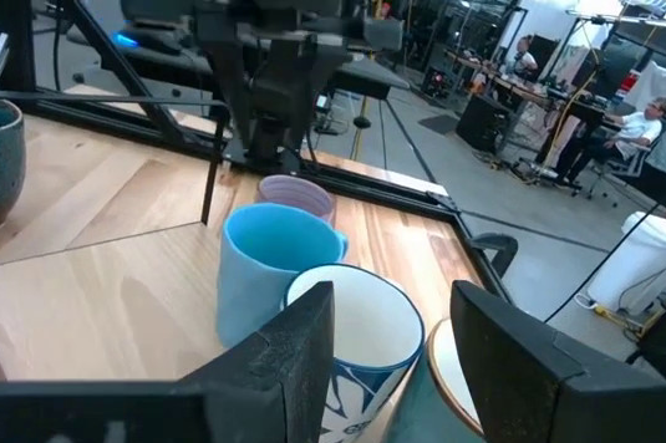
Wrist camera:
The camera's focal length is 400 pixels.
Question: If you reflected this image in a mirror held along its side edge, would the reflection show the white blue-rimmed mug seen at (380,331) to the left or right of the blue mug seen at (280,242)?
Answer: left

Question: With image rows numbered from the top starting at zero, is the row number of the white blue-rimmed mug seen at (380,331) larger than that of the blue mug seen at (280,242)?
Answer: yes

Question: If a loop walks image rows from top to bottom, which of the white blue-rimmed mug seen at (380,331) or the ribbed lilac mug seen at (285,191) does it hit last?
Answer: the white blue-rimmed mug

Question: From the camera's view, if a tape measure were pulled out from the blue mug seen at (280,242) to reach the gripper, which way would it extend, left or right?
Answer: right

